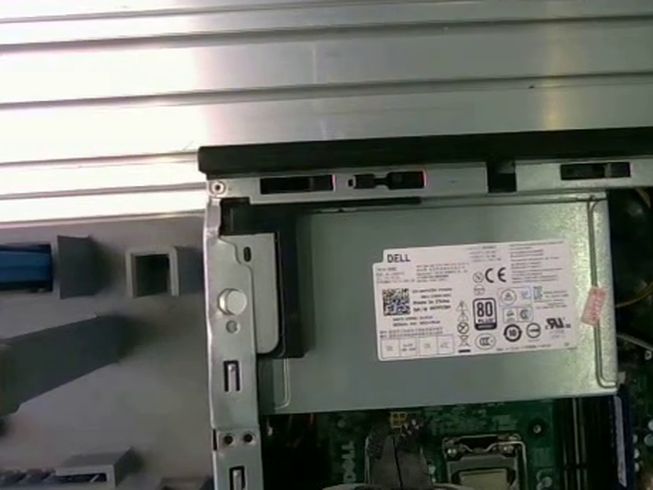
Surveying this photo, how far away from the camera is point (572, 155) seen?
201mm

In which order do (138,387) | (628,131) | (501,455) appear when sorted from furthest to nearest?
(138,387)
(501,455)
(628,131)

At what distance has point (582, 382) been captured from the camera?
21.1 cm

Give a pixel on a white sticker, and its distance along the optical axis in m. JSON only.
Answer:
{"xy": [481, 300], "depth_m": 0.213}

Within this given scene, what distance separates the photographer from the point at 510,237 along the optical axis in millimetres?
212

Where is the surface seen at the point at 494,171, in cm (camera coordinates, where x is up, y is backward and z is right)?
(2.7, -20.5, 6.2)

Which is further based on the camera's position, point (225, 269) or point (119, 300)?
point (119, 300)

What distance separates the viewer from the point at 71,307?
372 millimetres

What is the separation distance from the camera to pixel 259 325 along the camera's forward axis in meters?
0.204

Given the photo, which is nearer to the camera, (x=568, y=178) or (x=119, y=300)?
(x=568, y=178)

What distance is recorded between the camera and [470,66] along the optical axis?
37.2cm

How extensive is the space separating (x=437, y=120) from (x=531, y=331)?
0.198m

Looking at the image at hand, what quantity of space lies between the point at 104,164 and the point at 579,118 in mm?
321

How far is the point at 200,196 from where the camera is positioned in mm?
378

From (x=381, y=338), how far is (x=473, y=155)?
0.252ft

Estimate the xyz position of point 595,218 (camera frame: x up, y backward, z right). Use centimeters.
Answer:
(1.0, -21.1, 10.4)

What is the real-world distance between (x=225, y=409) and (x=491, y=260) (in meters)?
0.113

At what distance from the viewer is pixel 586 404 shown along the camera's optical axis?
34.2cm

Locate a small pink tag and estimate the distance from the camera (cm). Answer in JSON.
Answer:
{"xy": [595, 306], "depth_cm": 21.1}
